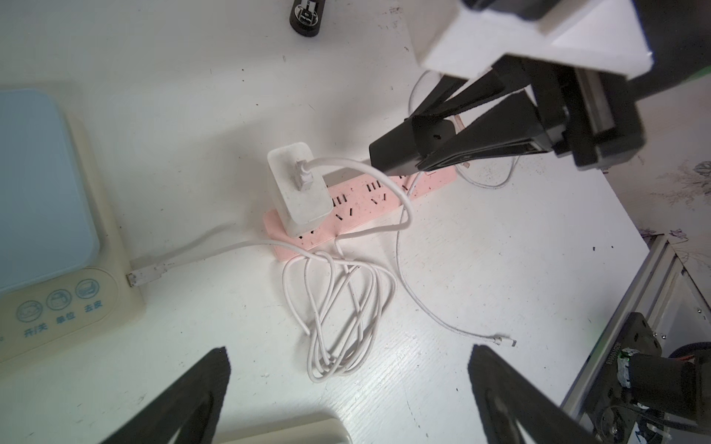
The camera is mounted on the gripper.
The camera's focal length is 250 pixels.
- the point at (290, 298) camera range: 23.2 centimeters.
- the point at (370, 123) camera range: 31.3 centimeters.
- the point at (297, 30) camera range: 30.4 centimeters.
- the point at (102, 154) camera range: 21.0 centimeters.
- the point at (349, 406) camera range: 23.1 centimeters.
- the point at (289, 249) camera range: 21.7 centimeters.
